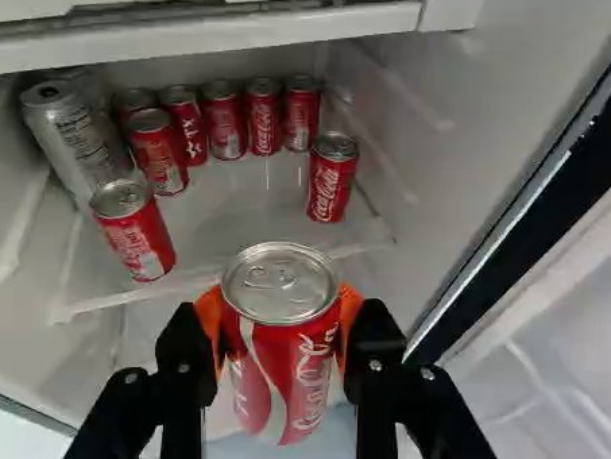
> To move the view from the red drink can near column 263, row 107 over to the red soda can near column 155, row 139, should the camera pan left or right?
Left
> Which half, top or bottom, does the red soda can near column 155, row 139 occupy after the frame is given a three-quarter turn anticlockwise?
Top
